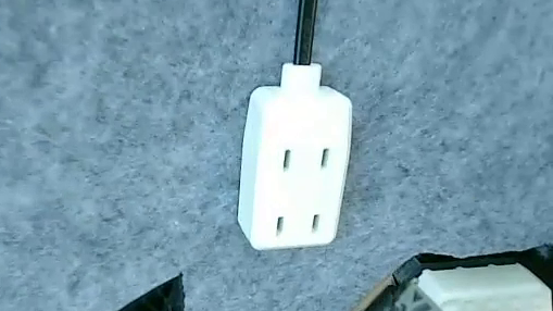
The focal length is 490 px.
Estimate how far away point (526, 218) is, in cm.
19.8
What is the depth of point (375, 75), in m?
0.154
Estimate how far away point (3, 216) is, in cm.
15.9
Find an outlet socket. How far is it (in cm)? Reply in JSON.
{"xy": [294, 166], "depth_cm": 14.5}
